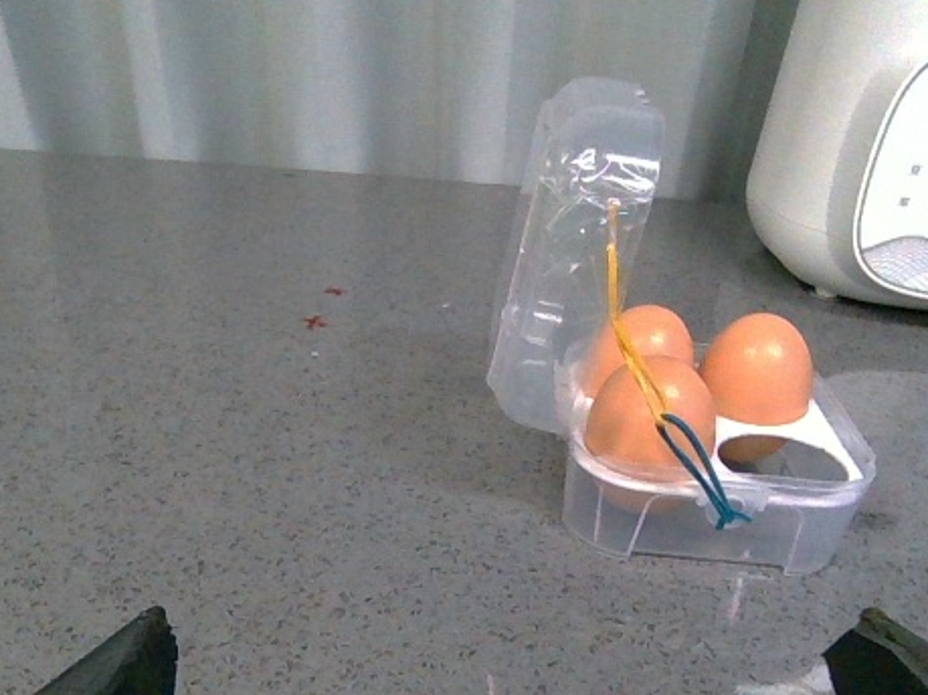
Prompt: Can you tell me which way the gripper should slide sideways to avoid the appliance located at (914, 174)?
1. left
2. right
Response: 1

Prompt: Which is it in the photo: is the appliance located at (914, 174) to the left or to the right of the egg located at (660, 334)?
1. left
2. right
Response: 2

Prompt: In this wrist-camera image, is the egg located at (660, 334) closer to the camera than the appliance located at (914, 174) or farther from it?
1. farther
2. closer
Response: 2

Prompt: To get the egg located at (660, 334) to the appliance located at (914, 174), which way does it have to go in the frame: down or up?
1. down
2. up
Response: 2

